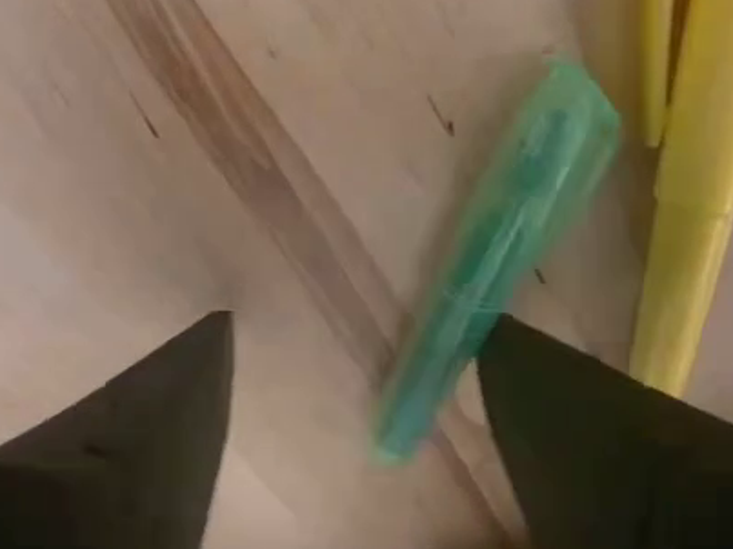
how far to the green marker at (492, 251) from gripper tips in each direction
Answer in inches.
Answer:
0.8 in right, then 0.8 in up, then 0.3 in back
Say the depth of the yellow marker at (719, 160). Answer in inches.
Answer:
roughly 3.2 in
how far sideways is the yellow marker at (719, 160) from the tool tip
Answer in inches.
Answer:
1.8 in right
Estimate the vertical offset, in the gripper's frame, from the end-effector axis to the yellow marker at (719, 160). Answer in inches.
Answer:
1.5 in up
